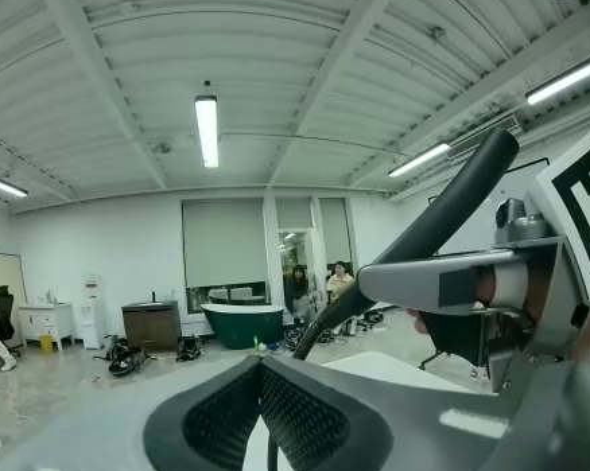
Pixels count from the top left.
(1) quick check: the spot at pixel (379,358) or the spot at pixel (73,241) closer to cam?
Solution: The spot at pixel (379,358)
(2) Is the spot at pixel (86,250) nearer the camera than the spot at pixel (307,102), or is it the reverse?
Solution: The spot at pixel (307,102)
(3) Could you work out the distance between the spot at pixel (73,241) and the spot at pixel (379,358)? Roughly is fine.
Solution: 4.5 m
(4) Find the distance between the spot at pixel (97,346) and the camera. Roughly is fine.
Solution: 1.9 m
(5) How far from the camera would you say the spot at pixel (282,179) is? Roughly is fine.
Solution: 3.6 m
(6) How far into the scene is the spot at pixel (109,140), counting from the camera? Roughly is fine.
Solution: 1.7 m
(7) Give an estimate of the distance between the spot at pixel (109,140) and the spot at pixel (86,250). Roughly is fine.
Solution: 2.1 m
